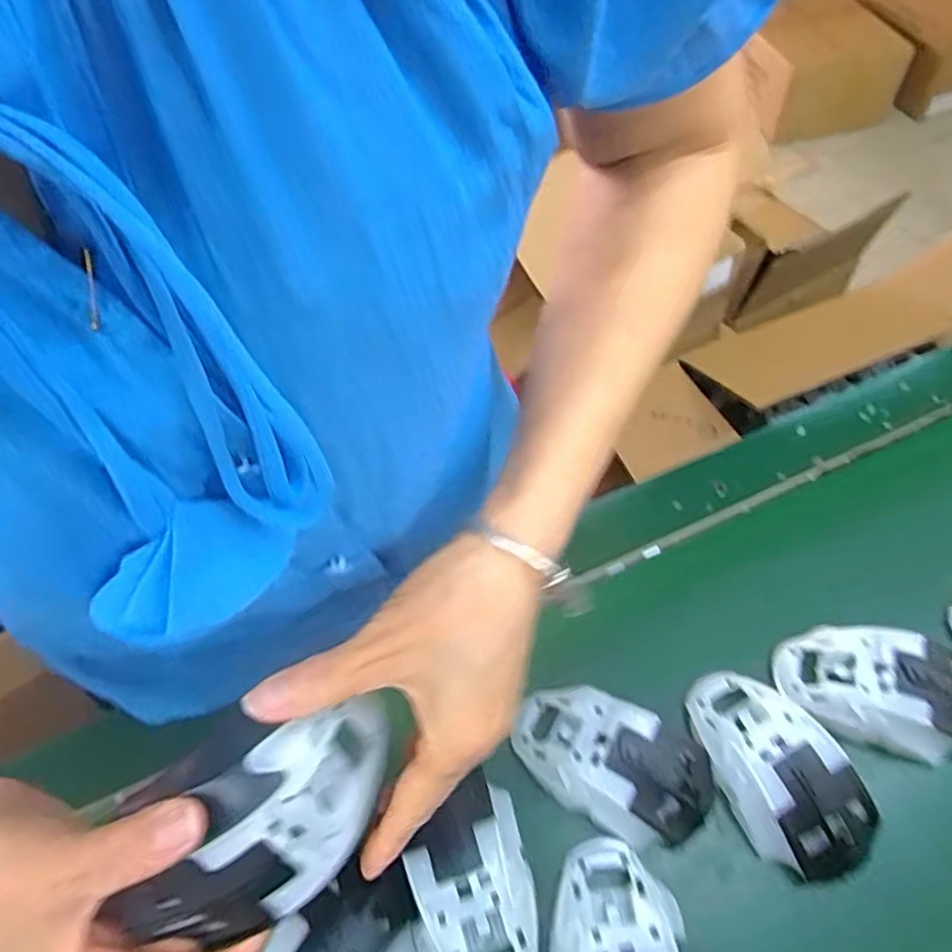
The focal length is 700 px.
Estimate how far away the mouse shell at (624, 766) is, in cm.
39.6
